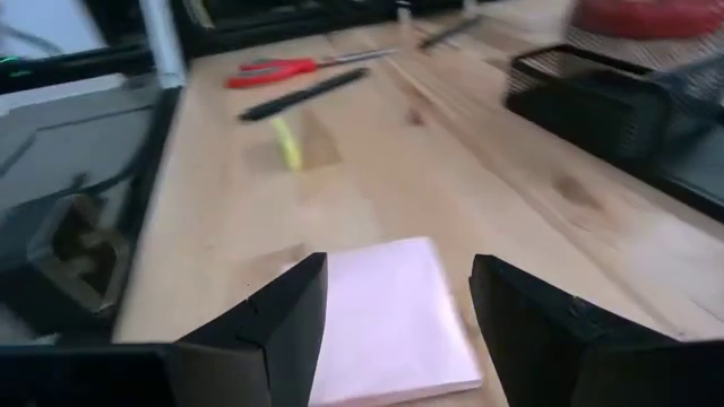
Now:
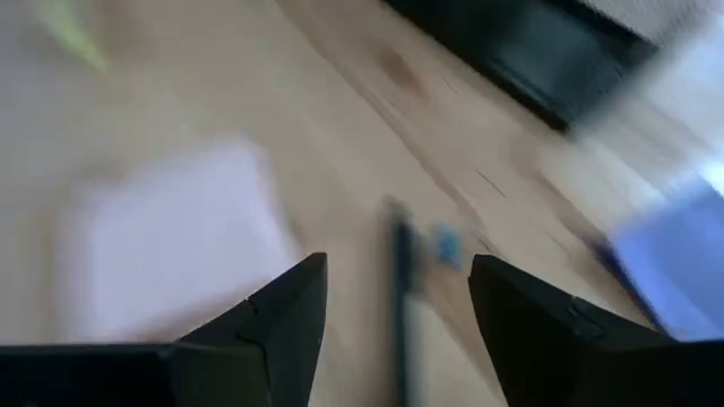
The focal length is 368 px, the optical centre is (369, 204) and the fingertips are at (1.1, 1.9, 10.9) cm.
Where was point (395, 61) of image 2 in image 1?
[569, 182]
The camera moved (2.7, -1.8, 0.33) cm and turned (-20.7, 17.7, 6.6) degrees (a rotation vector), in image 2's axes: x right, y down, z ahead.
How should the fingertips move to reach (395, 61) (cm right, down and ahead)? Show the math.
Same point in image 1: (569, 182)
Lens distortion: small
Without the rotation = (569, 182) rotated by (20.7, -17.7, -6.6) degrees = (439, 32)
Disparity in x = 439 - 395 = 44 px
Pixels from centre = 439 - 369 = 70 px
Depth = (focal length * move right - pixels from centre * move ahead) / disparity = (368 * 2.7 - 70 * 0.33) / 44 = (993.6 - 23.1) / 44 = 970.5 / 44 = 22.1 cm
Right of the camera = (x - centre x) * depth / focal length = (395 - 369) * 22.1 / 368 = 1.6 cm
Down from the camera = (y - centre y) * depth / focal length = (61 - 204) * 22.1 / 368 = -8.6 cm
Offset = (right, down, depth) - fingertips = (1.6, -8.6, 22.1) - (1.1, 1.9, 10.9) = (0.5, -10.5, 11.2) cm
Would closing now pinch that exact spot? no
